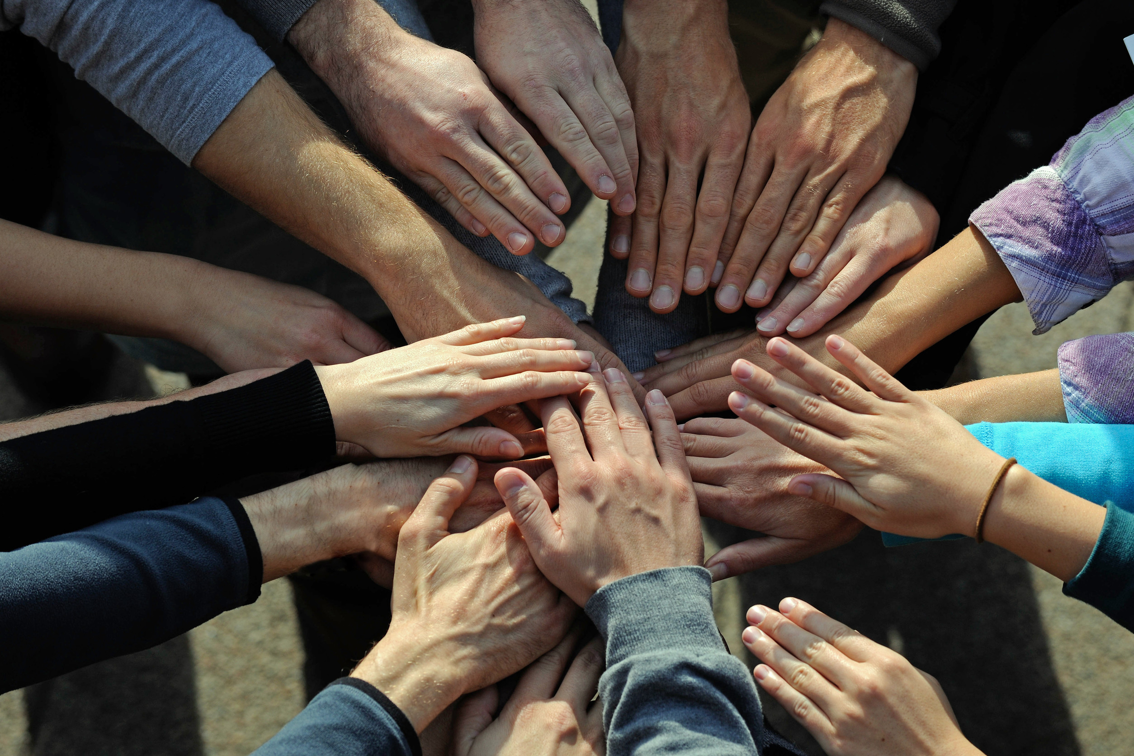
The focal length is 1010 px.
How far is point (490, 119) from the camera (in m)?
0.681
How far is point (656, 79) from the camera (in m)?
0.762
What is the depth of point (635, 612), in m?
0.601
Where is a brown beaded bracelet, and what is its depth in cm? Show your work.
Pixel: (989, 498)
Edges: (976, 542), (1009, 457)
Apparent size = √((1009 - 976)² + (542 - 457)²) = 91 px
True size ≈ 5.5 cm
Depth = focal length × true size / apparent size = 1010 × 5.5 / 91 = 61.0 cm
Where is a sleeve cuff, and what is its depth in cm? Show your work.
Pixel: (655, 613)
Edges: (591, 619), (711, 607)
Apparent size = √((711 - 591)² + (619 - 607)²) = 121 px
True size ≈ 7.2 cm
Depth = focal length × true size / apparent size = 1010 × 7.2 / 121 = 60.1 cm
